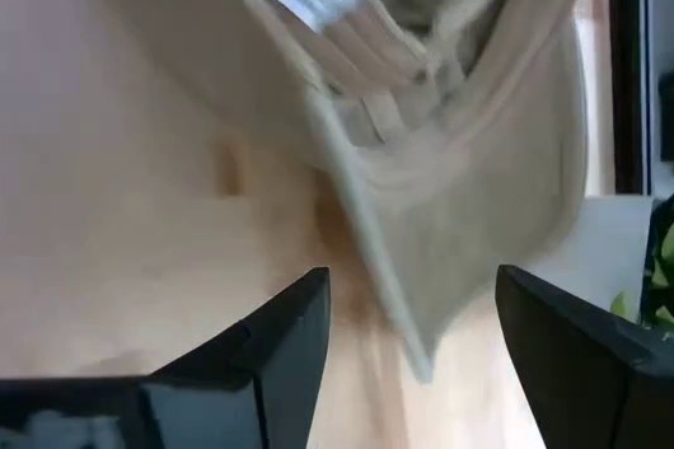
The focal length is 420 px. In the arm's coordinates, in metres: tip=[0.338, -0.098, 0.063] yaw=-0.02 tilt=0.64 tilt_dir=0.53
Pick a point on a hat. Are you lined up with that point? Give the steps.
Hat: pixel (473, 182)
Spot straight below the gripper: (308, 256)
Error right in the image: about 0.093 m
Error up in the image: about 0.033 m
Image right, in the arm's axes = (cos(yaw), sin(yaw)) = (cos(-0.02), sin(-0.02)) = (1.000, -0.020)
Image up, in the arm's axes = (-sin(yaw), cos(yaw)) = (0.020, 1.000)
Move = error right * image right + error up * image up = 0.093 * (1.000, -0.020) + 0.033 * (0.020, 1.000) = (0.094, 0.031) m
Goal = tip + move = (0.338, -0.098) + (0.094, 0.031) = (0.432, -0.067) m
Distance to move = sqrt(0.094^2 + 0.031^2) = 0.099 m
Lined up (within 0.02 m)? 0.099 >= 0.02, so no
